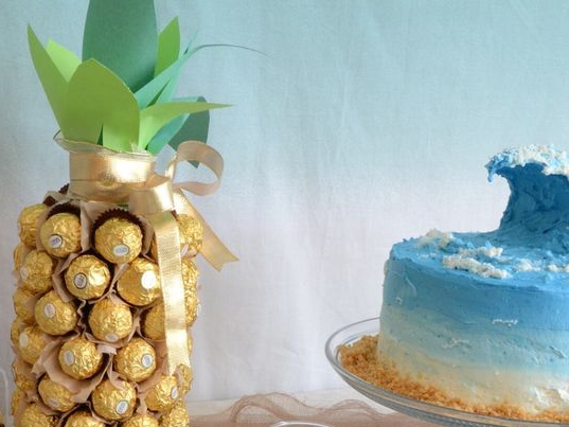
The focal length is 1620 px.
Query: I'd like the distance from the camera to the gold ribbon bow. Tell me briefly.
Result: The depth of the gold ribbon bow is 1.04 metres.
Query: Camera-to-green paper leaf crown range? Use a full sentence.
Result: The camera sees the green paper leaf crown at a depth of 1.05 metres.
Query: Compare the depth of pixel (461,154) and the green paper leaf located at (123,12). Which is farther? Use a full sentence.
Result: From the camera's viewpoint, the farther of pixel (461,154) and the green paper leaf located at (123,12) is pixel (461,154).
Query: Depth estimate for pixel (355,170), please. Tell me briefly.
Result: Pixel (355,170) lies at roughly 1.34 metres from the camera.
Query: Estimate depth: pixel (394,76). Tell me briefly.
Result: The distance between the lens and pixel (394,76) is 1.32 metres.
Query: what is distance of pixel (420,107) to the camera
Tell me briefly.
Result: From the lens, pixel (420,107) is about 1.34 metres away.
